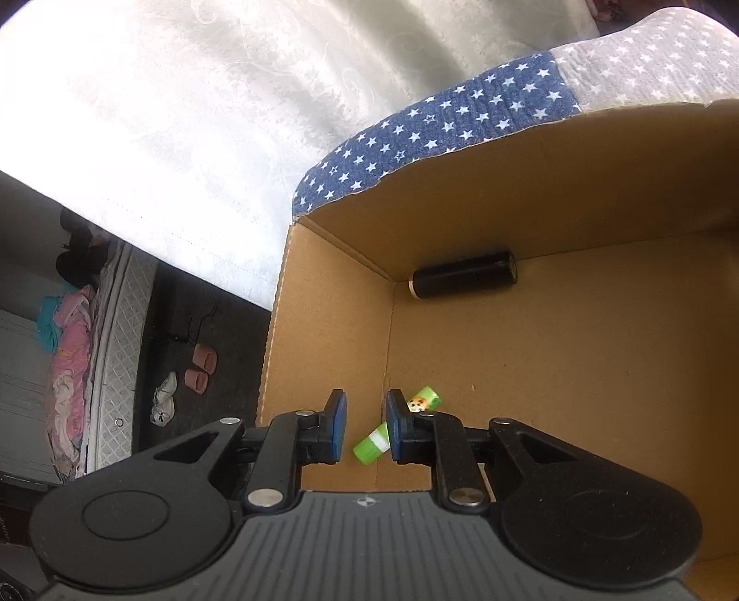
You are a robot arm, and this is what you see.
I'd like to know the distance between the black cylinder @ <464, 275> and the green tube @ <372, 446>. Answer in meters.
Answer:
Just about 0.127 meters.
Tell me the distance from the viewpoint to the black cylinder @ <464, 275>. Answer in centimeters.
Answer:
It's 22.0 centimeters away.
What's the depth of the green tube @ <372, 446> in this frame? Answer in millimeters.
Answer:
It's about 213 millimeters away.
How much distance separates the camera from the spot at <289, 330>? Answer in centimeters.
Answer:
18.7 centimeters, roughly.
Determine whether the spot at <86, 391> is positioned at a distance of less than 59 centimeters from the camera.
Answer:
no
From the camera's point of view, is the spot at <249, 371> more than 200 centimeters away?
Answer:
no
